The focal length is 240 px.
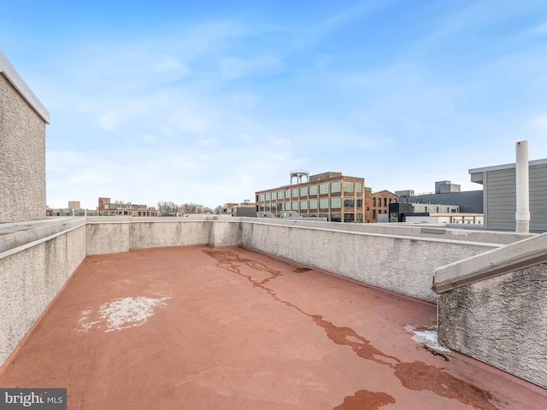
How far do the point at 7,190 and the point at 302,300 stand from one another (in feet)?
31.3

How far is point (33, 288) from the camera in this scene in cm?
486

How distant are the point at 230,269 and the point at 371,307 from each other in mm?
6046

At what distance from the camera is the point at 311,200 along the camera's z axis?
55938 mm

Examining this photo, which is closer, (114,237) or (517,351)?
(517,351)

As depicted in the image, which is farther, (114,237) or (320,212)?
(320,212)

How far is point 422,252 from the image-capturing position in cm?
629

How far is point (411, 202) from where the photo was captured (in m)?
62.4

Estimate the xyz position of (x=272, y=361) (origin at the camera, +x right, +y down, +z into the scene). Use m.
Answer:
(-0.02, 2.51, 3.81)

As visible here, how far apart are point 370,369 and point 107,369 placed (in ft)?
13.2

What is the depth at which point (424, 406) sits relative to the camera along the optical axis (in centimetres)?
292

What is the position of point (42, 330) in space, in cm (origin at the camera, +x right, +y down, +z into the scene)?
(-463, 252, 476)

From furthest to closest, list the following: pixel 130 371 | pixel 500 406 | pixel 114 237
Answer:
pixel 114 237
pixel 130 371
pixel 500 406

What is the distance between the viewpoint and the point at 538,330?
3.22 meters

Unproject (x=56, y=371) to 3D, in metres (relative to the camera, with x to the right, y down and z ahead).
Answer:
(-3.26, 2.50, 3.58)

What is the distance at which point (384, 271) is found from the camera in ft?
23.7

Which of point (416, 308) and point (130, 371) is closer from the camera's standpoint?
point (130, 371)

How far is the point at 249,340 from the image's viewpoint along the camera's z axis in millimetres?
4465

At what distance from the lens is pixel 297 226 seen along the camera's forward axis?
11.4 meters

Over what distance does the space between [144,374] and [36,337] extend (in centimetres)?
277

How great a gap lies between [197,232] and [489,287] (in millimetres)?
15776

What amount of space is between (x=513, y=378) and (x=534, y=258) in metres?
1.76

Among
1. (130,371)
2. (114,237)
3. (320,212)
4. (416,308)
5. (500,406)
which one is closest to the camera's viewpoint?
(500,406)
